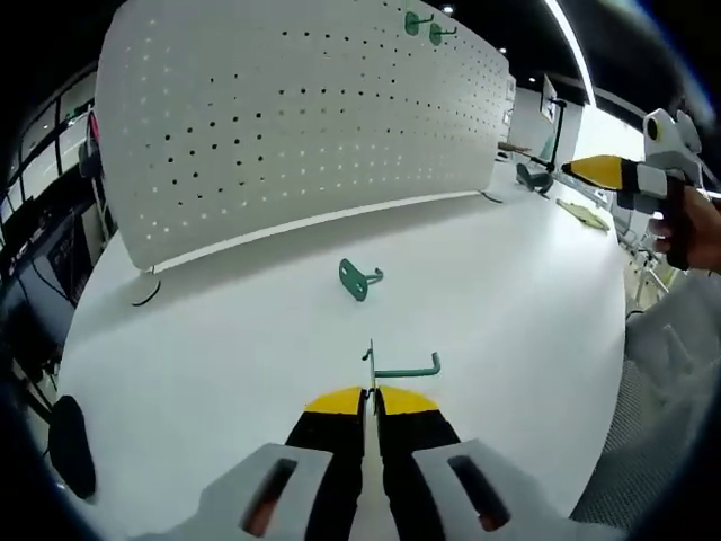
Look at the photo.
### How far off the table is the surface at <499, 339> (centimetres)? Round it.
0 cm

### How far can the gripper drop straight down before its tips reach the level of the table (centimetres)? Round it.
3 cm

